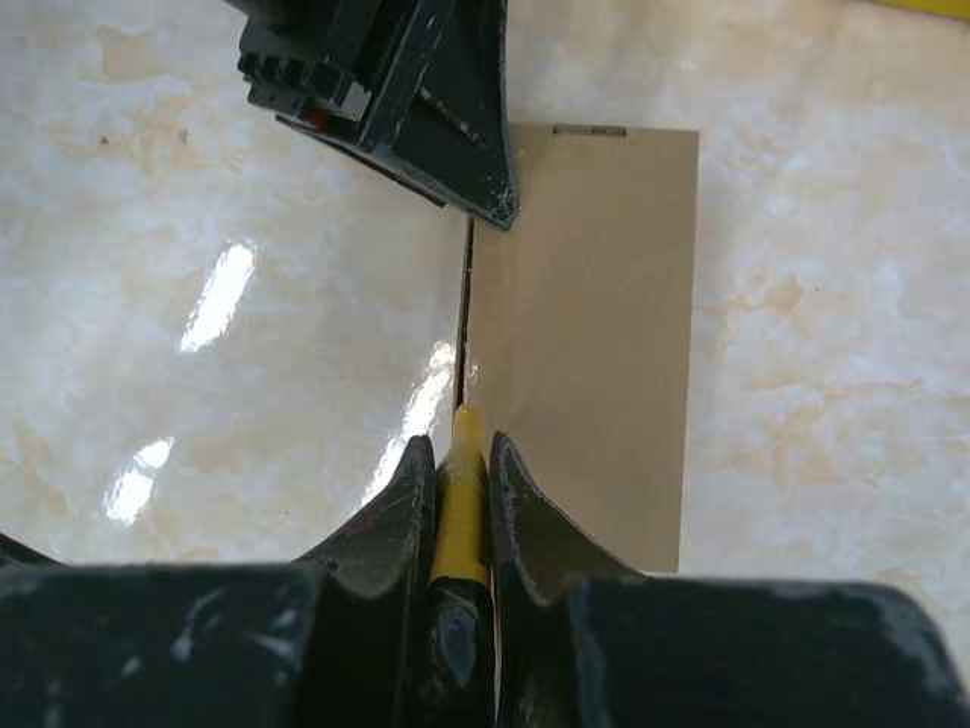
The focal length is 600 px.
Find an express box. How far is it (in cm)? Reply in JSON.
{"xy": [591, 335], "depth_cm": 24.1}
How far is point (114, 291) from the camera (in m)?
0.295
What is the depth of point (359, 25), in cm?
16.4
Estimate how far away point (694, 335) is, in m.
0.291
